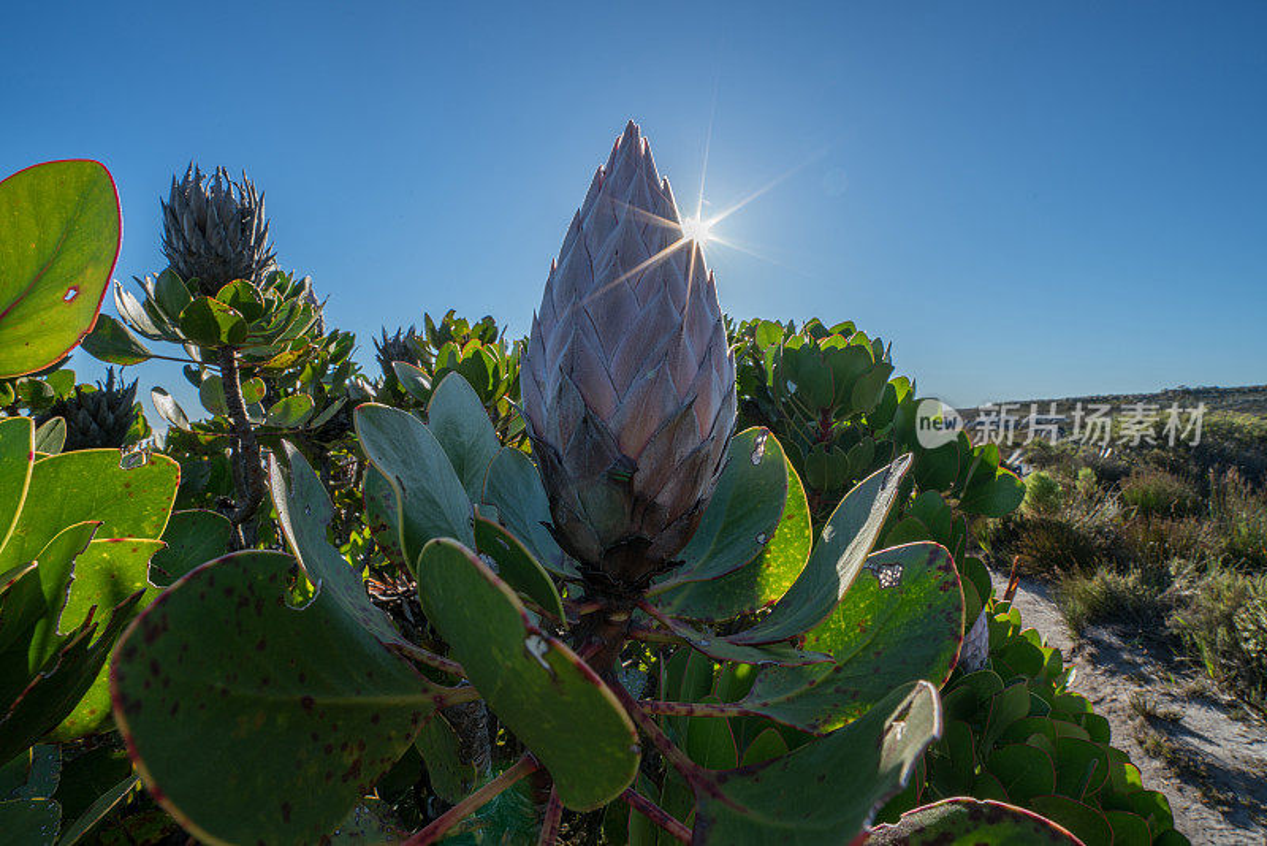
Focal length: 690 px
the leaf with red edge near [871, 642] compared to the plant stem near [244, 447], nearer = leaf with red edge
pixel [228, 252] compared to pixel [13, 458], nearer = pixel [13, 458]
depth of pixel [607, 463] (cm) = 20.7
Euclidean the leaf with red edge near [871, 642]–the plant stem near [244, 447] (cm) = 49.2
pixel [612, 598] depth value (cm) = 22.2
est. distance pixel [13, 458] to pixel [607, 463] (cm) = 15.9
